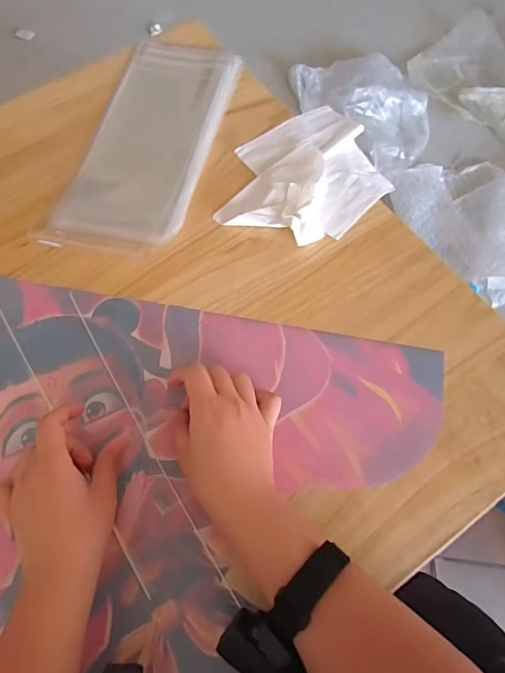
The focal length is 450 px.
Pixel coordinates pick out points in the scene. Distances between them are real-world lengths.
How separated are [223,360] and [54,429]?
0.577 ft

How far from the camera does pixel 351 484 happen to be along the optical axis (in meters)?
0.424

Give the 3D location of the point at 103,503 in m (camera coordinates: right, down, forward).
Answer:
(-0.128, 0.143, 0.384)

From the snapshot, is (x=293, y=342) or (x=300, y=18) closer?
(x=293, y=342)

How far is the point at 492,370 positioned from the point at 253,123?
424mm

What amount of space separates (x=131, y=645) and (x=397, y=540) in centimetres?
24.6

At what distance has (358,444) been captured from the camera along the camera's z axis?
441mm

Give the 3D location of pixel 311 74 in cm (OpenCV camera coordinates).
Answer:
(16.1, -71.9, 122.7)

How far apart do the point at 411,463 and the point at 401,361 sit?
0.345ft

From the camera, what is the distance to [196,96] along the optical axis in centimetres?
60.4

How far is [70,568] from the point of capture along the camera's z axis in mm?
336

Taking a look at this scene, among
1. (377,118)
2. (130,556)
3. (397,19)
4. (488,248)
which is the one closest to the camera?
(130,556)

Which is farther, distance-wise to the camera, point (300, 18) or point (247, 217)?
point (300, 18)

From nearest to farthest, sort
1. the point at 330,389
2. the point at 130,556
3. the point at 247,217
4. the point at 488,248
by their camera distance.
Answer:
the point at 130,556 → the point at 330,389 → the point at 247,217 → the point at 488,248

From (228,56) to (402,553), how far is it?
66.0 centimetres

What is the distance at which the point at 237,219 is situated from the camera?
0.533 m

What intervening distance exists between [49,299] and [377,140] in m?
0.995

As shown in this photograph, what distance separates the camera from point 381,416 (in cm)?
45.2

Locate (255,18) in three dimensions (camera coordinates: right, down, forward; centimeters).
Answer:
(1.0, -112.4, 158.3)

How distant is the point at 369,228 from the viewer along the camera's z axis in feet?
1.754

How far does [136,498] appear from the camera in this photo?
1.389 feet

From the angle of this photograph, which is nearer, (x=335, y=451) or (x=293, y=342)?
(x=335, y=451)

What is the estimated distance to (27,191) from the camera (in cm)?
56.2
